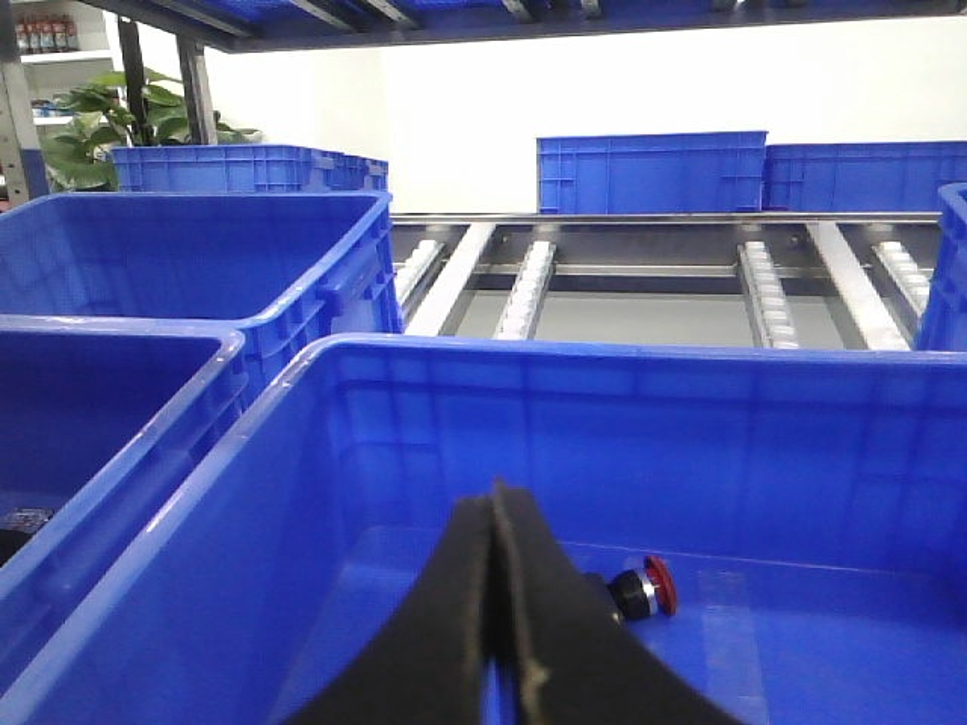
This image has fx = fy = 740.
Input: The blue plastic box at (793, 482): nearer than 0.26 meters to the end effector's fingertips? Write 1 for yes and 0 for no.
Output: 0
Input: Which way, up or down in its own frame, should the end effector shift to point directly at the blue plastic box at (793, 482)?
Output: down
